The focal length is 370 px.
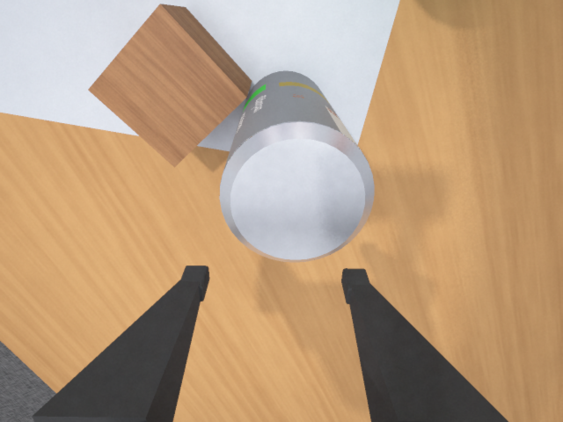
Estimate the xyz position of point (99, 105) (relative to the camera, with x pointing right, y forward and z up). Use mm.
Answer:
(-117, 237, 68)

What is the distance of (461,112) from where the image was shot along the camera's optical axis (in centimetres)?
24.4

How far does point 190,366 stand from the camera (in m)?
0.351

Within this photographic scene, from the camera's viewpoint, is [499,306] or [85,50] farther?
[499,306]

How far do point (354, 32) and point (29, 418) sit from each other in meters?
2.320

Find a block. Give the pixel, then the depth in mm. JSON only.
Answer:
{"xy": [171, 83], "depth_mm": 179}

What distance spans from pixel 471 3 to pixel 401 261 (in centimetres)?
18.4

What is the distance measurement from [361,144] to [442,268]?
13.2 centimetres

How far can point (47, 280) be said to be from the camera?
0.985ft

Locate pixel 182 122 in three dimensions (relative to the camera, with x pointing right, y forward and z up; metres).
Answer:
(-0.051, 0.188, 0.045)

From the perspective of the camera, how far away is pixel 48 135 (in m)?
0.245

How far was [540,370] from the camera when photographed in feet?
1.197

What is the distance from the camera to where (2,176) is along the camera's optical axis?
25.8cm

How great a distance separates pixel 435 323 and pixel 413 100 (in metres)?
0.203

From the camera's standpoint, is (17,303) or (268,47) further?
(17,303)

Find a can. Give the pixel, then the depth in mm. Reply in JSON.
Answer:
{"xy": [294, 173], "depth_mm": 118}

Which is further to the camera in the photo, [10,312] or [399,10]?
[10,312]

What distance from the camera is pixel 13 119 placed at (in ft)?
0.787

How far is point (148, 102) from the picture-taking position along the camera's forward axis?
183 mm
